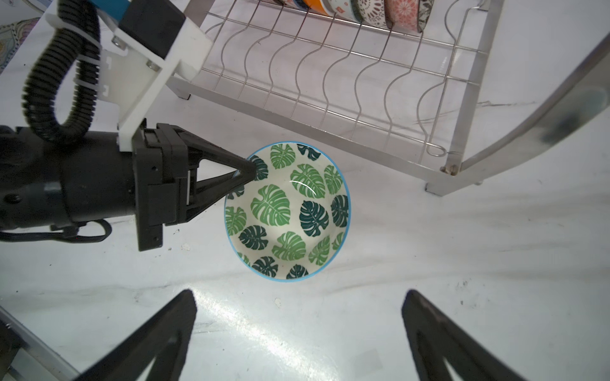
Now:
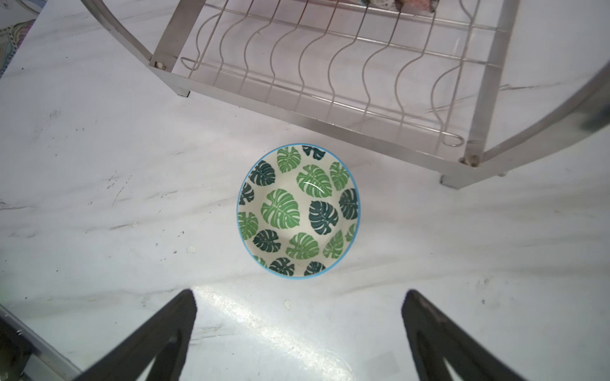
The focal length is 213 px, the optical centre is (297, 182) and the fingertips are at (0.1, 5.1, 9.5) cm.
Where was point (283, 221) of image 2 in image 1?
[273, 217]
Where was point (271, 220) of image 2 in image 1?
[261, 216]
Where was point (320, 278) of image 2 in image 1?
[310, 278]
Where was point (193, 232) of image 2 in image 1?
[189, 230]
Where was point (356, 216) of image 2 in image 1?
[345, 224]
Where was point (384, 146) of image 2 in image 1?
[373, 154]
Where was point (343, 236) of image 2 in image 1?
[330, 242]
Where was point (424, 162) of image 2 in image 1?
[410, 170]
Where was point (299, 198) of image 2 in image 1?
[291, 196]
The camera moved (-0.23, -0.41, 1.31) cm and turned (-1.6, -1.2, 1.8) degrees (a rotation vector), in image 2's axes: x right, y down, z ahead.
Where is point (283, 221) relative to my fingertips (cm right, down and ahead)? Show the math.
In image 1: (273, 217)
Lens distortion: small
Corrected for the turn = (273, 217) rotated by (1.6, 1.2, -1.8) degrees = (279, 212)
Shift in y = 212 - 221 = -9 px, too small to triangulate
Depth by eye ~ 25.0 cm
Right of the camera ~ -1.7 cm
Down from the camera ~ 4.2 cm
From the fingertips = (right, down, depth) - fingertips = (-1.7, 4.2, 25.0) - (0.1, 5.1, 9.5) = (-1.8, -0.9, 15.5) cm
Is that point where the fingertips would close? no
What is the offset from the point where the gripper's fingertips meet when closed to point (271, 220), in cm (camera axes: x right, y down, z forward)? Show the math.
In image 1: (261, 216)
Lens distortion: small
Corrected for the turn = (261, 216) rotated by (1.6, 1.2, -1.8) degrees = (267, 211)
Shift in y = 211 - 220 = -9 px, too small to triangulate
Depth by eye ~ 24.7 cm
Right of the camera ~ -3.1 cm
Down from the camera ~ 4.1 cm
From the fingertips = (right, down, depth) - fingertips = (-3.1, 4.1, 24.7) - (0.1, 5.1, 9.5) = (-3.2, -1.0, 15.2) cm
Is that point where the fingertips would close? no
